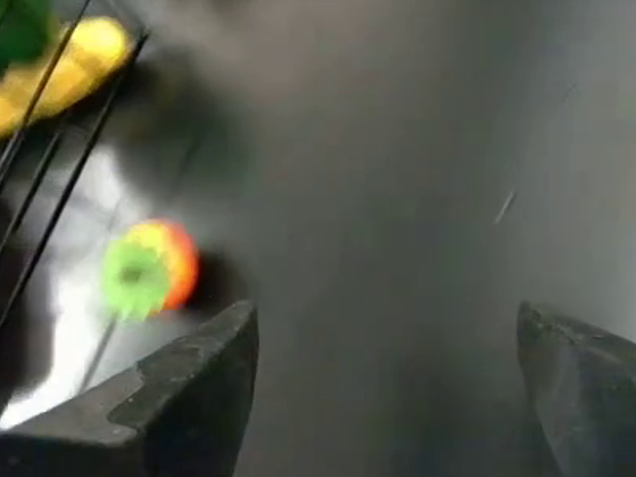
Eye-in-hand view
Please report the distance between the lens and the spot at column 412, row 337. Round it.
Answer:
0.16 m
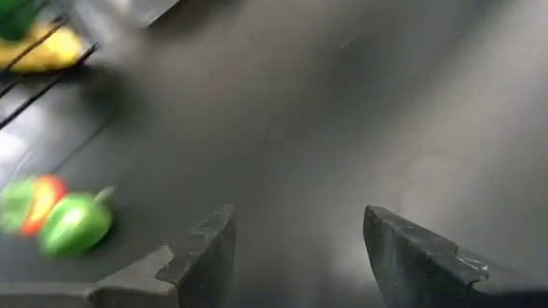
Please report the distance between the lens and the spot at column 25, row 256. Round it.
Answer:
0.19 m
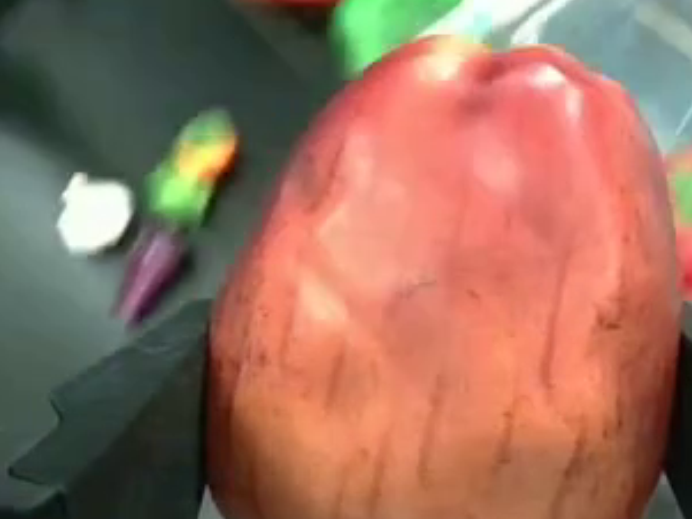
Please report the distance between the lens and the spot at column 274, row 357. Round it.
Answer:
0.09 m
